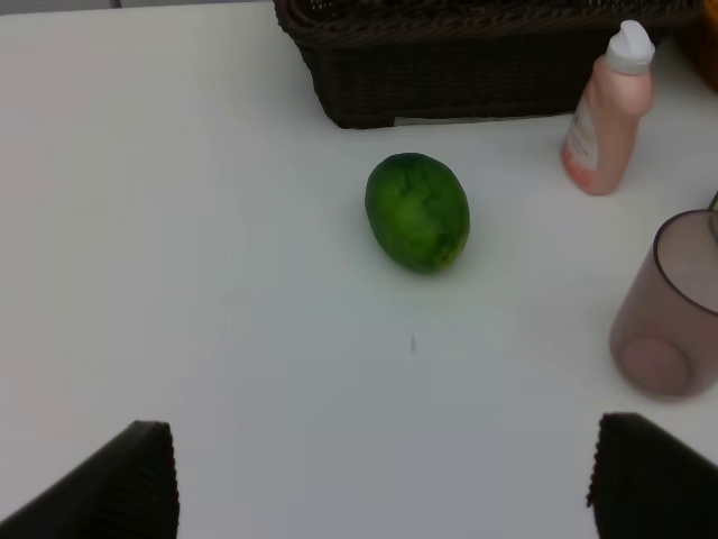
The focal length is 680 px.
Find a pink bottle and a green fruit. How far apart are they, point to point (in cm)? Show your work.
Pink bottle: pixel (606, 125), depth ~ 44.6 cm
Green fruit: pixel (417, 212), depth ~ 42.0 cm
Offset across the image ~ 13.7 cm
Depth offset = 44.6 - 42.0 = 2.6 cm
Total distance = sqrt(offset across the image**2 + depth offset**2) = sqrt(13.7**2 + 2.6**2) = 13.9 cm
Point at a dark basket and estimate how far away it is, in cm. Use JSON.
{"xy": [471, 79], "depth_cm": 49.6}
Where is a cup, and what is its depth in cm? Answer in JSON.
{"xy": [673, 316], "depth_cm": 33.7}
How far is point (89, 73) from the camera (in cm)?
57.7
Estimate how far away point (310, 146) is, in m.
0.53
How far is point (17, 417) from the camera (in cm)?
38.7
